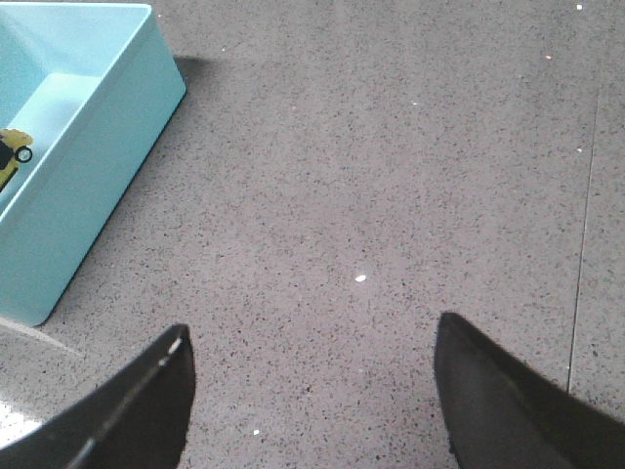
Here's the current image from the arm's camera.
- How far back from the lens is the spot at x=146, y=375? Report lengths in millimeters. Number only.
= 88
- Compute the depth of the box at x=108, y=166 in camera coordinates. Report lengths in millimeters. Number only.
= 463
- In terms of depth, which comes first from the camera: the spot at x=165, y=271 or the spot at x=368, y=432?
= spot at x=368, y=432
